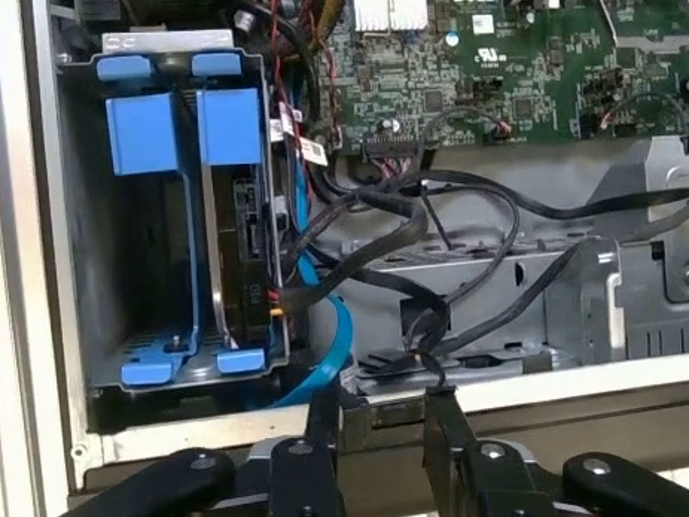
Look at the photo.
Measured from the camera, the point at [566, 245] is 33.6 cm away.
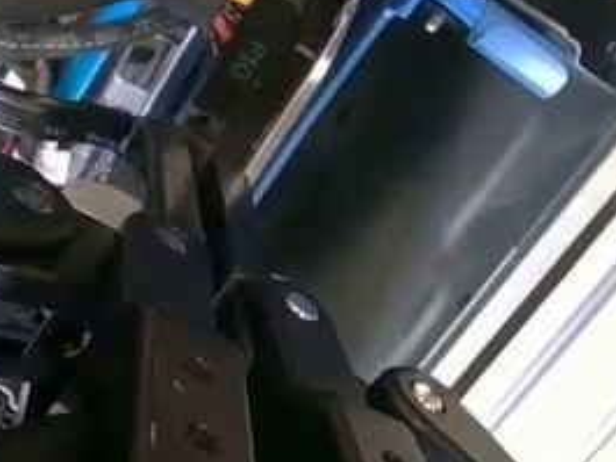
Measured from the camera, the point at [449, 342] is 17.4 cm away.
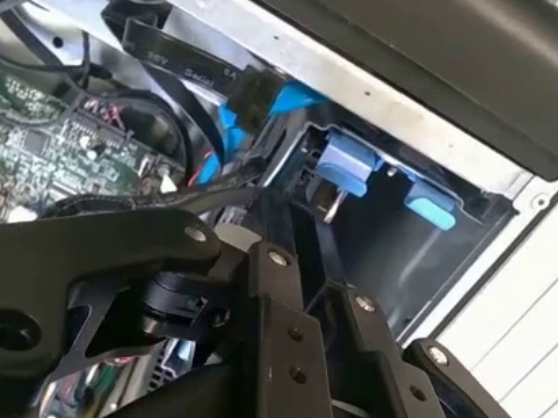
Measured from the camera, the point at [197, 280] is 10.7 cm away.
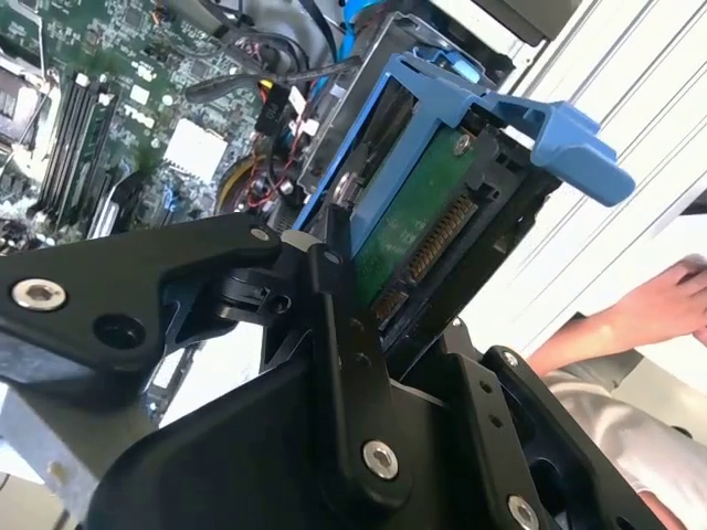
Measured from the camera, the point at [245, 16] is 34.2 cm away.
